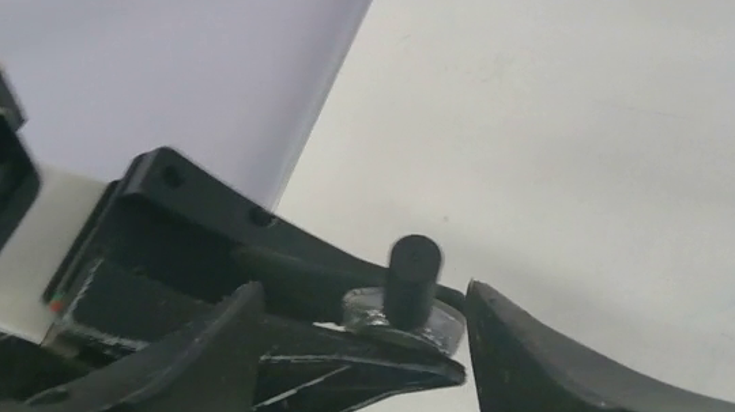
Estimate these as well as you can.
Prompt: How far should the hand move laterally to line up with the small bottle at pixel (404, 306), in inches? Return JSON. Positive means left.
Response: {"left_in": -0.5}

